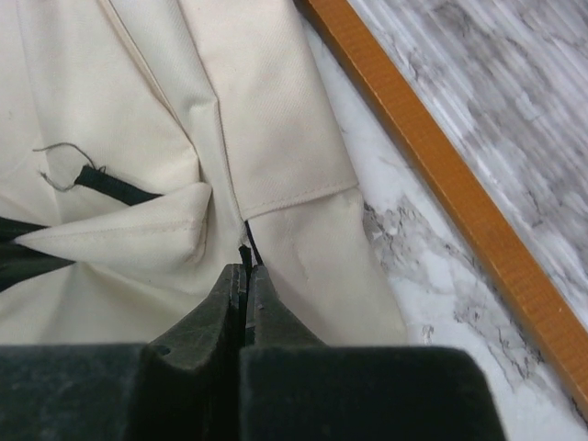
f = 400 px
(1) Say the depth of the cream fabric @ [149, 119]. Report lengths in m. A rough figure will do. Leave out the unit.
Solution: 0.21
(2) Could you estimate how far the spot at [327, 77] is from the camera? Report lengths in m. A rough figure will do. Leave out the unit.
Solution: 0.25
(3) Which is closer to where the photo was taken from, the spot at [169, 349] or the spot at [140, 61]?
Solution: spot at [169, 349]
(4) Checking: how far is the spot at [224, 220] from my camera right now? Report lengths in m. A rough figure will do. Leave out the unit.
Solution: 0.19
